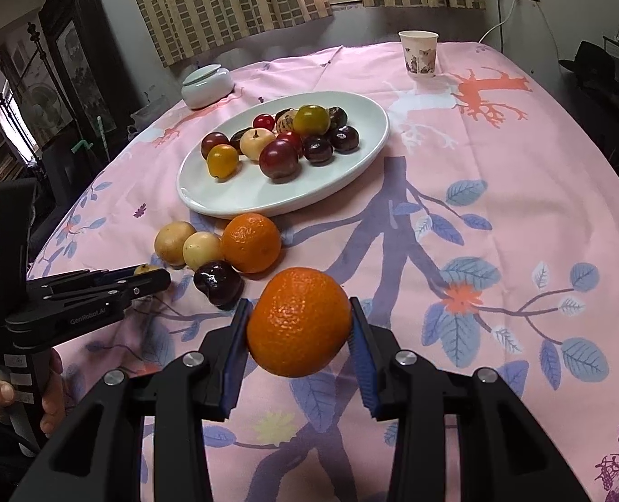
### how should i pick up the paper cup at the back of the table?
grip it lightly around the sides so it doesn't get crushed.

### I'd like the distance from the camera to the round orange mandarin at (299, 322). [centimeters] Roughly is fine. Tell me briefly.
10 cm.

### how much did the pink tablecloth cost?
can't tell from the photo

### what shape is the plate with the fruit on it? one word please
round

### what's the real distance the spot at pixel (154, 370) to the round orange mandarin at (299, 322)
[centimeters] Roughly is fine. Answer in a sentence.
My estimate is 16 cm.

